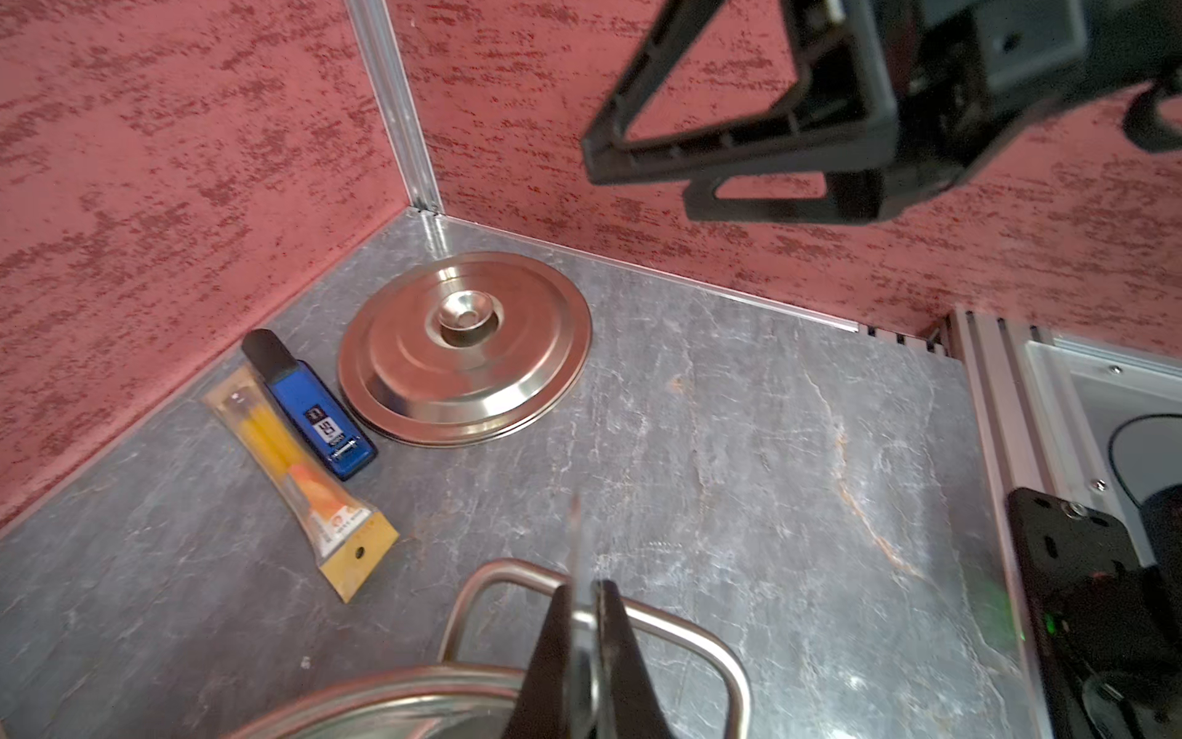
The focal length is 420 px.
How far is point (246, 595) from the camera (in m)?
0.295
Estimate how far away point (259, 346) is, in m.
0.363
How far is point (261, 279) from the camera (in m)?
0.479
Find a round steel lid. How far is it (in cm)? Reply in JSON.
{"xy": [465, 345], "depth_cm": 41.9}
